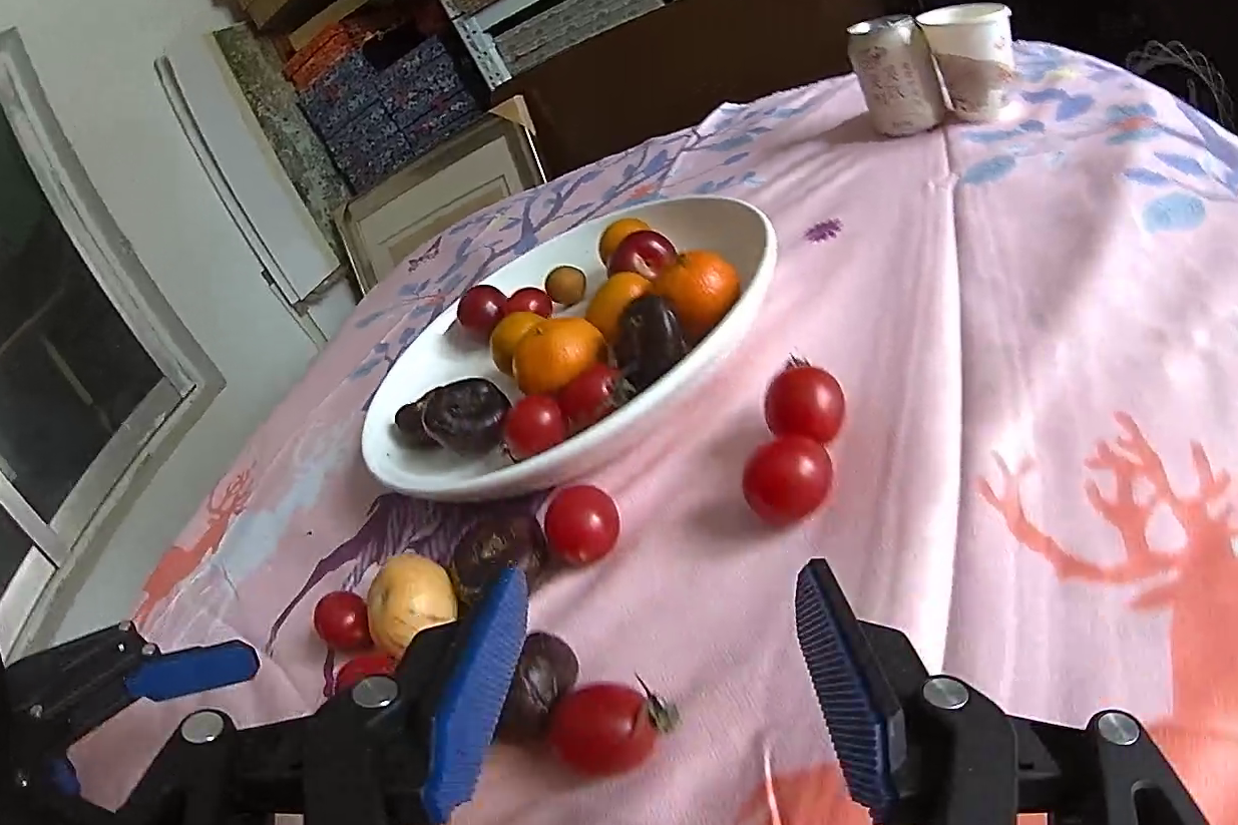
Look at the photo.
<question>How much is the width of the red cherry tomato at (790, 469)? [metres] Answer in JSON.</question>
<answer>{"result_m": 0.031}</answer>
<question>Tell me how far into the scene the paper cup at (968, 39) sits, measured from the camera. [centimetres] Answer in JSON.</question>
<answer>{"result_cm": 33.8}</answer>
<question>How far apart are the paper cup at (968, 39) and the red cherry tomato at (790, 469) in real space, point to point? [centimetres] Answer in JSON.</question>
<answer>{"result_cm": 36.3}</answer>
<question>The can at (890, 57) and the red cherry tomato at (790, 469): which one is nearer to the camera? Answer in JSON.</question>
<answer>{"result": "red cherry tomato"}</answer>
